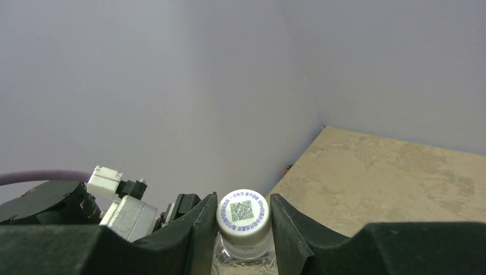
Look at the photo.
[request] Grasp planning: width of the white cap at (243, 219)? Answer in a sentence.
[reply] Width-wise, the white cap at (243, 219) comes in at 26mm.
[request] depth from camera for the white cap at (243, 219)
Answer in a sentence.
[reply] The photo places the white cap at (243, 219) at a depth of 124mm.
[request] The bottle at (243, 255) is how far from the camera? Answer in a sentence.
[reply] The bottle at (243, 255) sits 131mm from the camera.
